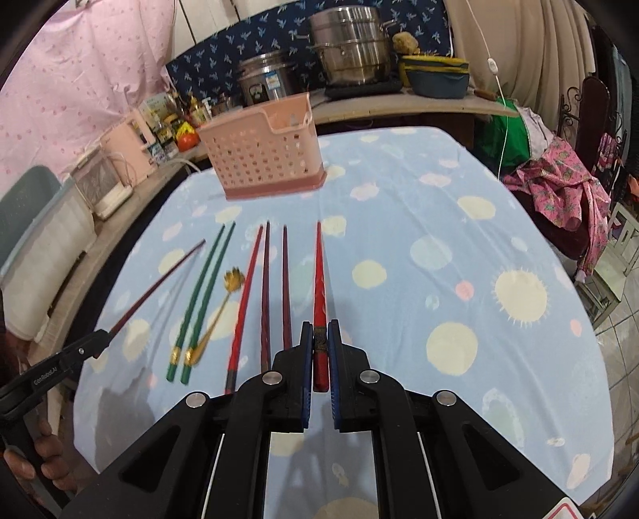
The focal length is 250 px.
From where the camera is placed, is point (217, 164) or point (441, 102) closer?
point (217, 164)

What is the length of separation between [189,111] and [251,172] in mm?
975

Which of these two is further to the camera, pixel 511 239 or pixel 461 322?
pixel 511 239

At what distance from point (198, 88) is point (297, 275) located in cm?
138.2

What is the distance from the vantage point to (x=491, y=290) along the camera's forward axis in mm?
194

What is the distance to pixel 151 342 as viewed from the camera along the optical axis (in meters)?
0.243

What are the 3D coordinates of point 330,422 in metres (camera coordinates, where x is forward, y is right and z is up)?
(0.159, 0.007, -0.115)

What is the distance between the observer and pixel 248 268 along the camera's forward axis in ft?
0.936

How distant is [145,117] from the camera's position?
82.4 cm

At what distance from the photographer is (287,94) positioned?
80.5 cm

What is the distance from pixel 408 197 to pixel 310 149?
0.517 feet

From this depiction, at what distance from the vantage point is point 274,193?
38.8cm

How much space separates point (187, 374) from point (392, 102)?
2.657ft

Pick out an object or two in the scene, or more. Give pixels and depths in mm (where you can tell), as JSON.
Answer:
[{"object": "bright red chopstick", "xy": [320, 280]}, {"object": "blue spotted tablecloth", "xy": [439, 248], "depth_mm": 242}]

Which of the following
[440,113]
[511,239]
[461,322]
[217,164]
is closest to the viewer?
[461,322]

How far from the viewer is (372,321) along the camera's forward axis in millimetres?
207

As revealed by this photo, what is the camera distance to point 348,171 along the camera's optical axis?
0.389 meters

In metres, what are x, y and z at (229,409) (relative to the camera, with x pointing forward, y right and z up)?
(0.063, -0.028, -0.043)
